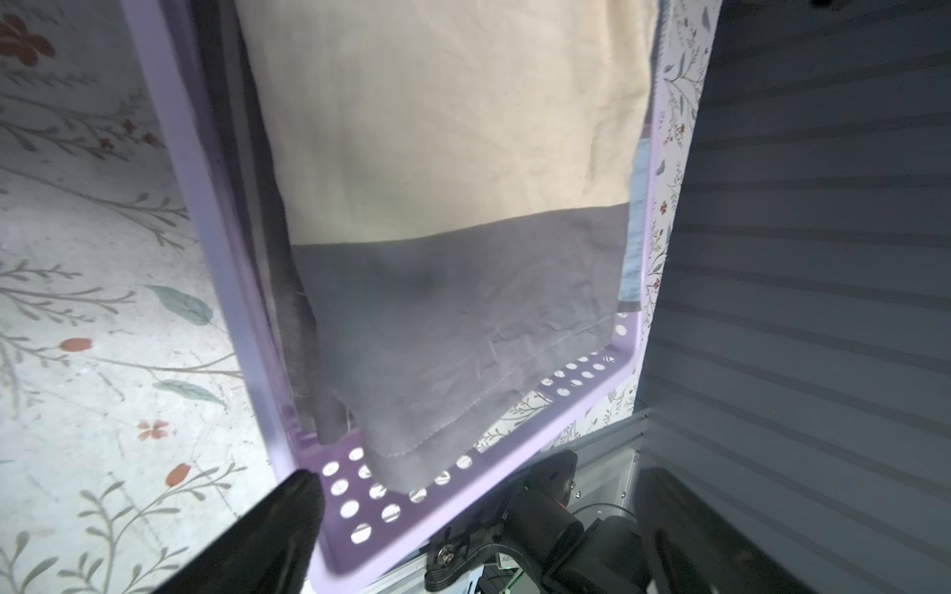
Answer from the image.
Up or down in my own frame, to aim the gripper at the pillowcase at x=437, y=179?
It's up in the gripper's frame.
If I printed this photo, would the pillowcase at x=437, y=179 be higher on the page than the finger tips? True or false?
True.
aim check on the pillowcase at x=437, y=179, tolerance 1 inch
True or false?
false
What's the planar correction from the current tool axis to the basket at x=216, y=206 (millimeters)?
Move 69 millimeters left and 68 millimeters up.
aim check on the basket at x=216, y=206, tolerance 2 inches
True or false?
false
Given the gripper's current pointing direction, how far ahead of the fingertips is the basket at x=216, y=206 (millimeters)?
Something like 27 millimeters.
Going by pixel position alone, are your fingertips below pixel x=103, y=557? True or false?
False.
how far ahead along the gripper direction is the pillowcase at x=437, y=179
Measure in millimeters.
Approximately 68 millimeters.
